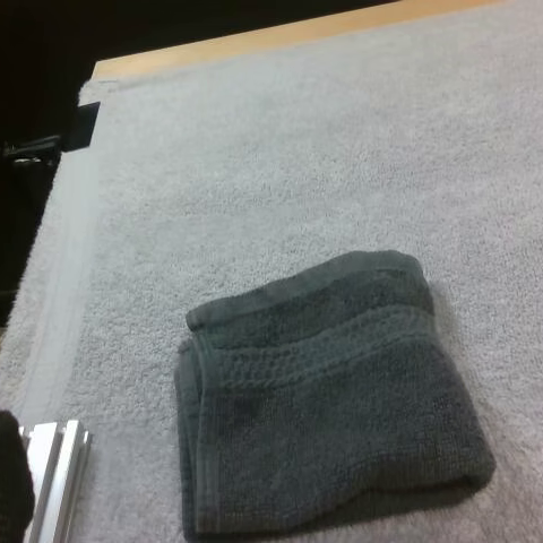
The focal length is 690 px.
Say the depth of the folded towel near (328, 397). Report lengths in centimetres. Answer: approx. 33.6 centimetres
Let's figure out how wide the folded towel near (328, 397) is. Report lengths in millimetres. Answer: approx. 142 millimetres
